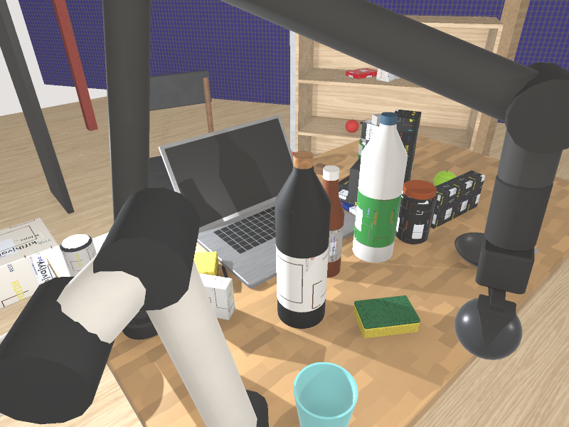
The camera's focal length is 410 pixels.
From the look of it, the sponge at 385,317 is 701 mm from the camera.
Taking depth into account, the laptop at 237,192 and the cup at 325,396 are 582 mm apart.
Looking through the camera, the laptop at 237,192 is about 1025 mm away.
Measured point to point, the jar at 416,211 and the sponge at 385,317 are 279 mm apart.
The 3D distance between the surface at 405,362 and the surface at 343,377 comes to 170 mm.
Between the surface at 530,136 and the surface at 385,312, the distance is 431 mm.
The distance between the camera and the jar at 416,211 comes out to 881 mm.
From the viewpoint of this photo, the cup at 325,396 is 562 mm away.
